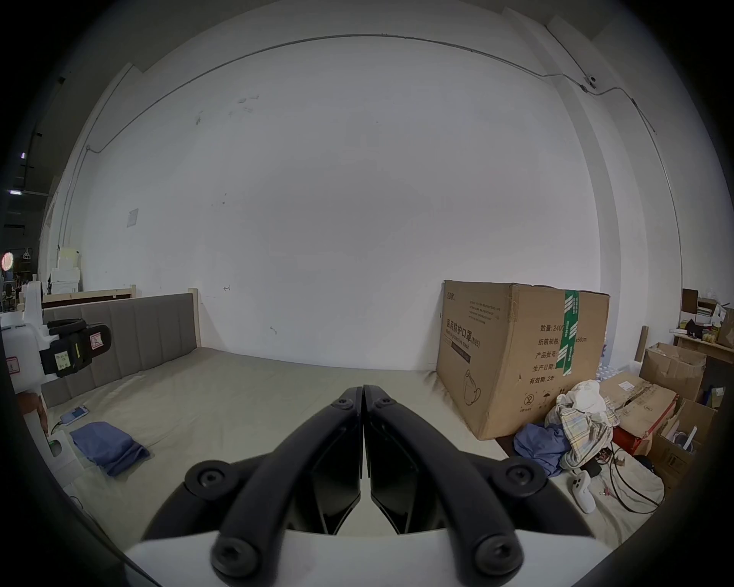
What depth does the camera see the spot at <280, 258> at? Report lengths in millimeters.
About 1124 millimeters.
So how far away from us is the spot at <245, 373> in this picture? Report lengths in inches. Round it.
36 inches, roughly.
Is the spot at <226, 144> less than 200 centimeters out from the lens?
Yes
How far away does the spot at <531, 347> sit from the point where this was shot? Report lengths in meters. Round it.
Depth: 0.50 meters.
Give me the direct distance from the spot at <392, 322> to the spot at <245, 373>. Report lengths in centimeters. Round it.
~79 centimeters
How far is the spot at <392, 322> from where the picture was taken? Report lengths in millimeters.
Roughly 1129 millimeters.
